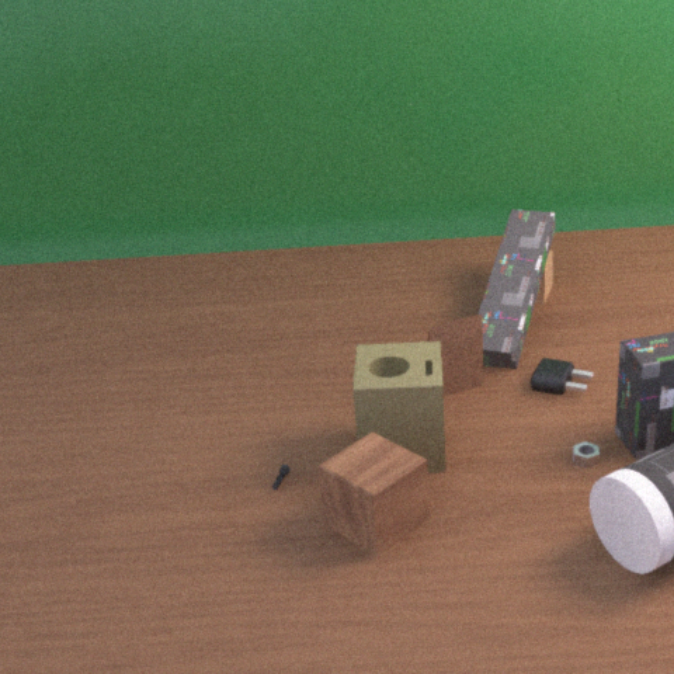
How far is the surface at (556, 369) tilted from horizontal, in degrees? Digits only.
1
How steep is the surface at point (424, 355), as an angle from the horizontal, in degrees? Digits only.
3
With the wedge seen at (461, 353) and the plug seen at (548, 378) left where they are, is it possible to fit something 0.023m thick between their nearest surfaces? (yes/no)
Yes
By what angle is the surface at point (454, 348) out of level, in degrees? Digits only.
90
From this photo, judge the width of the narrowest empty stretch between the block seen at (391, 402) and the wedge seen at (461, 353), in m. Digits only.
0.039
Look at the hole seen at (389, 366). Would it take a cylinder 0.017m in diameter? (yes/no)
Yes
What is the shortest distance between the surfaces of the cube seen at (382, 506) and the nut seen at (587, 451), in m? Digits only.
0.128
